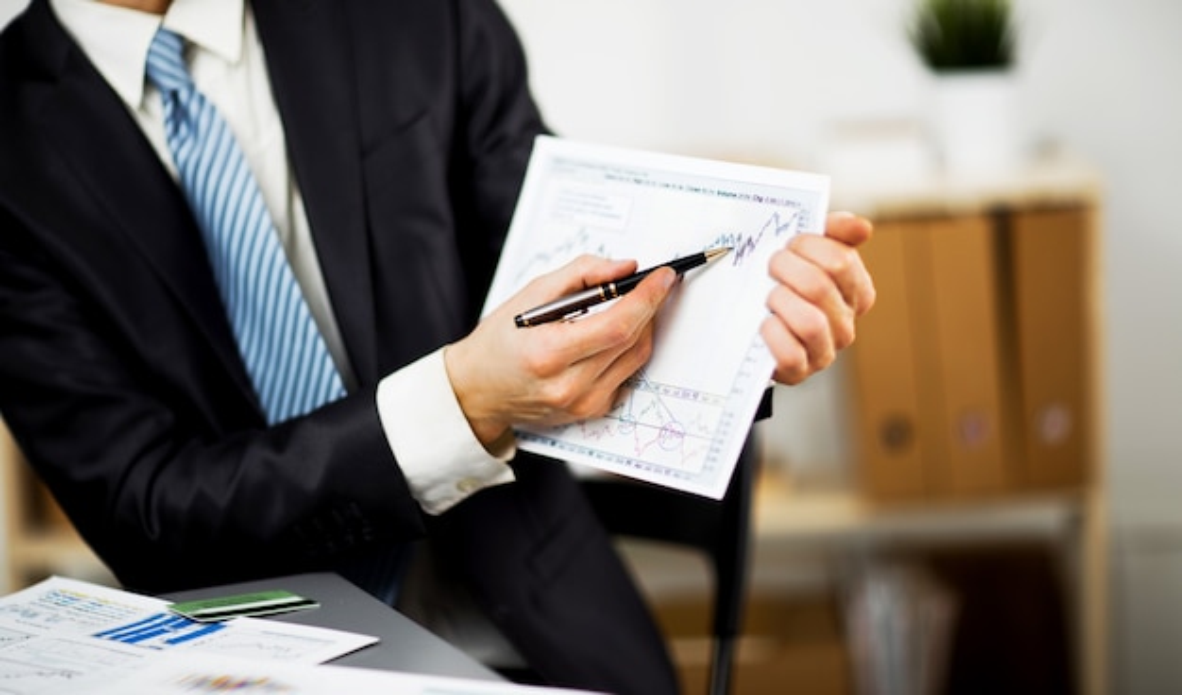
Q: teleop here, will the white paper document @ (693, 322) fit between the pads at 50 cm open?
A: yes
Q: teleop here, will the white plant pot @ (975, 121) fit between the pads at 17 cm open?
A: yes
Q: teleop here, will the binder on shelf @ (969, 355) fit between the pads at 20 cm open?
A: yes
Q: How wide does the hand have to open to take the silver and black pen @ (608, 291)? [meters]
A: 0.011 m
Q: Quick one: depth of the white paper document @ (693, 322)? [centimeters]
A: The depth is 137.6 cm.
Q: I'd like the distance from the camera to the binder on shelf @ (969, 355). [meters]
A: Depth: 2.351 m.
